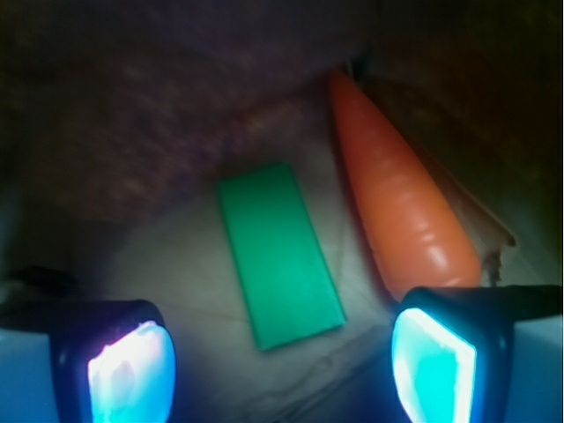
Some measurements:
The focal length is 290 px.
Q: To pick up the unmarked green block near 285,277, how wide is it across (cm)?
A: I'd put it at 2.9 centimetres.
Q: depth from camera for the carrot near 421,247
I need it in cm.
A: Its depth is about 8.4 centimetres.
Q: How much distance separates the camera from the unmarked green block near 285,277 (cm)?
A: That's 9.6 centimetres.
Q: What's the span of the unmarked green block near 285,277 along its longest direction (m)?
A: 0.060 metres, roughly.
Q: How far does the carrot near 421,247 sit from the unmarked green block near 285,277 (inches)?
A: That's roughly 1.7 inches.
